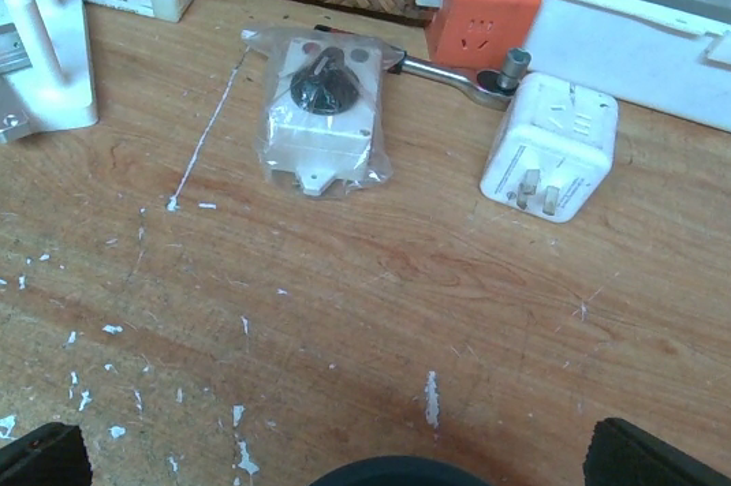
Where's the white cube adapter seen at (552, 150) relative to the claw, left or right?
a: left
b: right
b
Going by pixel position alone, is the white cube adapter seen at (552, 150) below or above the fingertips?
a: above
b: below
a
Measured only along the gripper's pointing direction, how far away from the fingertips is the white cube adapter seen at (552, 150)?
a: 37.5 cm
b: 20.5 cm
b
